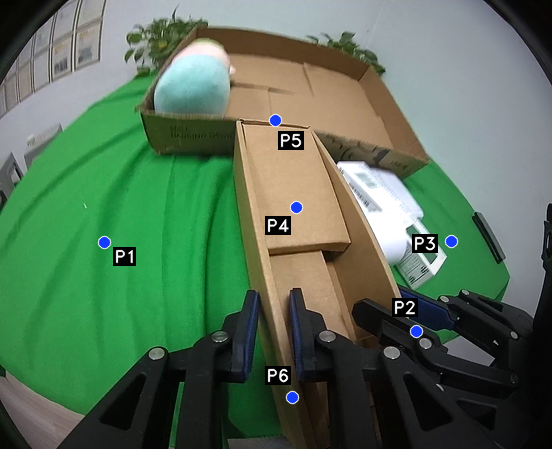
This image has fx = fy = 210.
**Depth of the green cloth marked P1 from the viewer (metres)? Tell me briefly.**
Roughly 0.152 meters.

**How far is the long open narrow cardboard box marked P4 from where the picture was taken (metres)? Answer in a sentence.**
I'd estimate 0.160 meters.

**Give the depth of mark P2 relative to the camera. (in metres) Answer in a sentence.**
Its depth is about 0.076 meters.

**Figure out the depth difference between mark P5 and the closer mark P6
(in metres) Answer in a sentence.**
It's 0.231 meters deeper.

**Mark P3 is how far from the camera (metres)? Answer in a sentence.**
Mark P3 sits about 0.295 meters away.

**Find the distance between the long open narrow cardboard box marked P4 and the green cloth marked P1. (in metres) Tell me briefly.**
roughly 0.180 meters

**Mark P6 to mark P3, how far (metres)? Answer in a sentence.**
That's roughly 0.392 meters.

